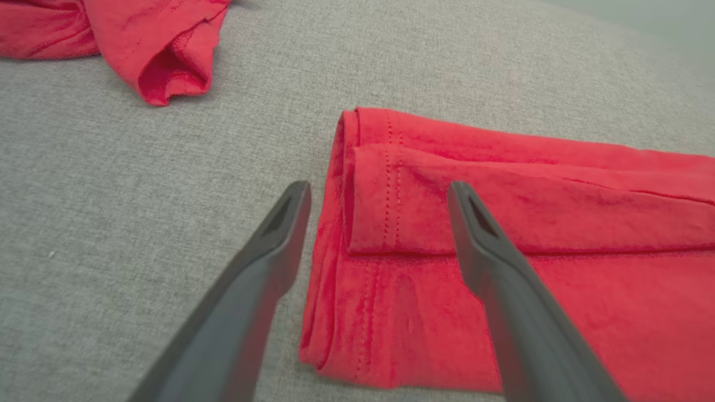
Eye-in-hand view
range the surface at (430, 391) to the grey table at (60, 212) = 0.16 m
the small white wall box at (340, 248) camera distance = Small white wall box not visible
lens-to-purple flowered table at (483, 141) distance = No purple flowered table in this image
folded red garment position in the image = (586, 297)
